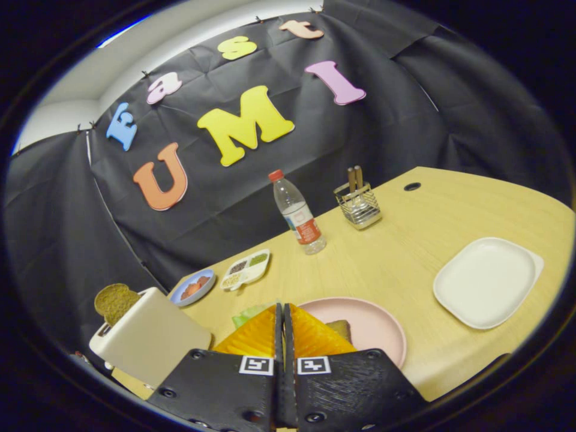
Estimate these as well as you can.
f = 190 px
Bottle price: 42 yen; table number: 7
**depth from camera for the pink plate at column 376, row 327
I need it in inches. Number only.**
6.7

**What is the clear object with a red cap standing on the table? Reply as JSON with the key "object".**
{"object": "plastic bottle"}

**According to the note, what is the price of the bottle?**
42 yen

**What depth would a depth sensor at the camera report for the counter at column 411, row 252? I need it in inches. Number only.**
10.7

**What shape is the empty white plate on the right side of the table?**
It is roughly a square with rounded corners.

**How much is the distance from the pink plate at column 376, row 327 to the bread at column 340, row 329? I need it in inches. Number only.**
1.7

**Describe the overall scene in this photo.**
A black gripper with orange-yellow fingers reaches over a light wooden table set with plates, a bottle, a toaster-like white appliance and a holder of utensils. Behind the table hangs a black cloth backdrop decorated with large colorful letters.

